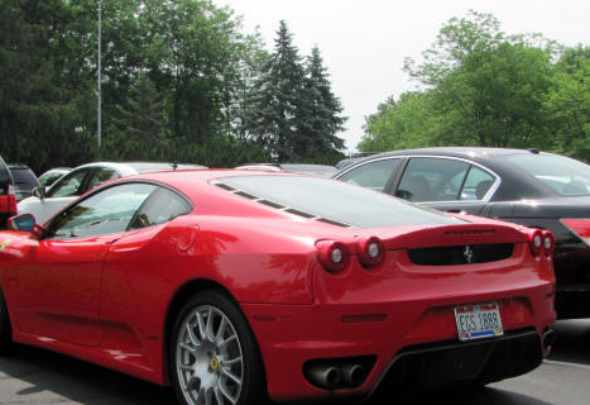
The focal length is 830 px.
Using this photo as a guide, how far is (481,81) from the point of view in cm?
4895

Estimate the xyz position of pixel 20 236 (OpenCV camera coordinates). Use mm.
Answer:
(-2001, 244, 6032)

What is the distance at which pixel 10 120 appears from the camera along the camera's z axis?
1558 inches

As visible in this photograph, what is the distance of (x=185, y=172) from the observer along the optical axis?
5205mm

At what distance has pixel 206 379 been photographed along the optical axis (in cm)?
421

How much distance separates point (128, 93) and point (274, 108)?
11670mm

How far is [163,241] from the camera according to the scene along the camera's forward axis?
4540 millimetres

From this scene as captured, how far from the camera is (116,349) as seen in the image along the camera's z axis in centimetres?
481

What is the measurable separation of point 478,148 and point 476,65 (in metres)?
43.9

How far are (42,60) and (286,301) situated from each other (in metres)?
40.2

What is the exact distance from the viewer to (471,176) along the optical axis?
23.1 ft

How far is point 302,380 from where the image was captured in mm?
3753

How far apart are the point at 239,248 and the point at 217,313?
356 millimetres

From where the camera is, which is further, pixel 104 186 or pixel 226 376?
pixel 104 186

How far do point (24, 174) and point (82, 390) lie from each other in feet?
57.0

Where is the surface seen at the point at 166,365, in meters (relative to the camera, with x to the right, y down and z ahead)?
(-0.70, 0.88, 4.48)

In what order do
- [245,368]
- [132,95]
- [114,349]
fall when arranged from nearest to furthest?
[245,368], [114,349], [132,95]

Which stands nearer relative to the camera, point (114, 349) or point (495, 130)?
point (114, 349)

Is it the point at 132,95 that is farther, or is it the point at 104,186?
the point at 132,95

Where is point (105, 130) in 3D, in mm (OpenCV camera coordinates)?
(-14552, -5482, 63858)

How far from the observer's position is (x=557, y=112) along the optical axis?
48734 mm

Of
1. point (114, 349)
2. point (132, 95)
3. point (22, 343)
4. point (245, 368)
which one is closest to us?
point (245, 368)

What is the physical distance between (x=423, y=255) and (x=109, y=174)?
782 centimetres
